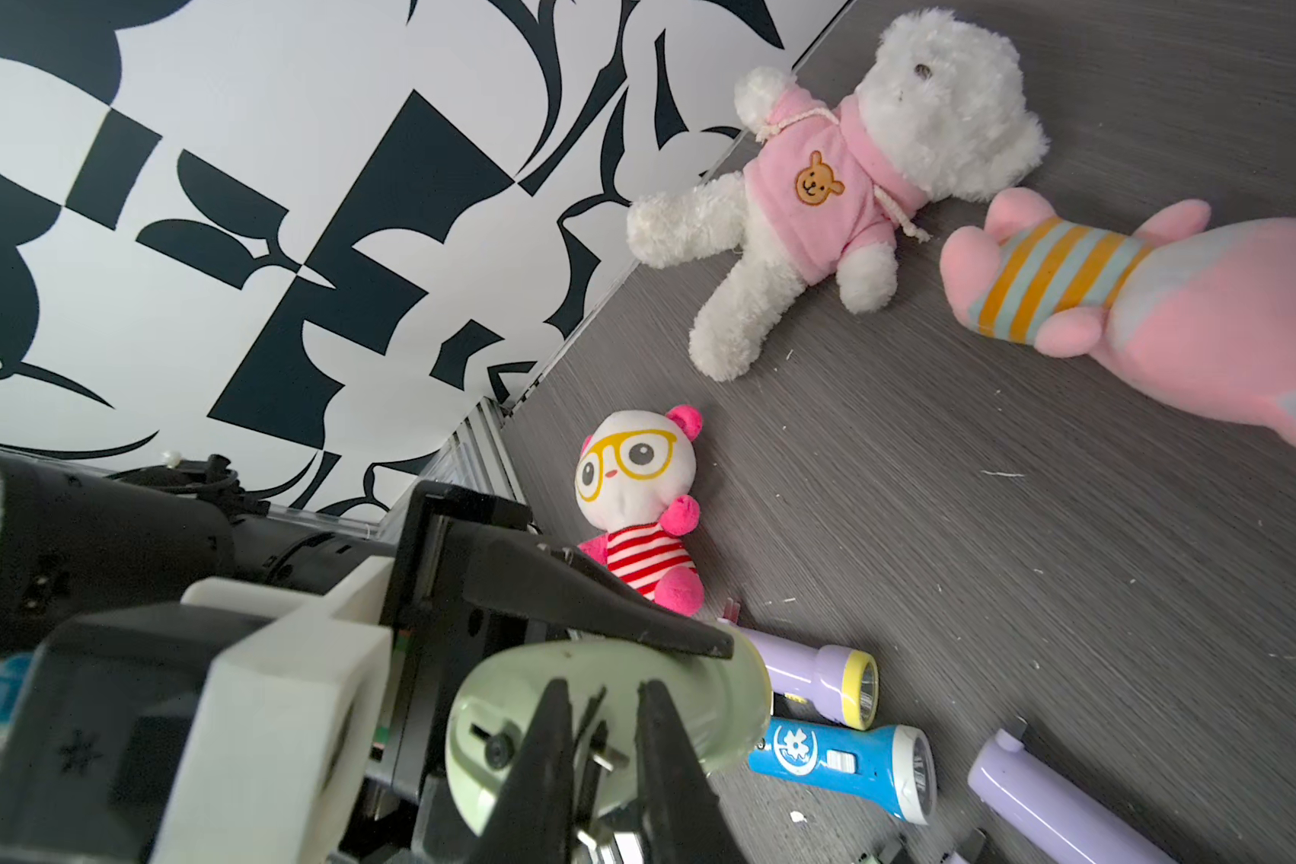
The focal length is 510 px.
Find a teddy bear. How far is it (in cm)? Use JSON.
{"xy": [934, 132], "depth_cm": 36.9}
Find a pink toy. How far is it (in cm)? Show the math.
Pixel: (1035, 272)
Edges: (1144, 392), (1207, 205)
Span in pixels = sqrt((1207 - 1144)^2 + (392 - 205)^2) = 197 px
True span: about 11.6 cm
Depth = focal length * true span / span in pixels = 510 * 11.6 / 197 = 30.0 cm
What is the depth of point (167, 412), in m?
0.59
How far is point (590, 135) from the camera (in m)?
0.59
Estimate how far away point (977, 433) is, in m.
0.37
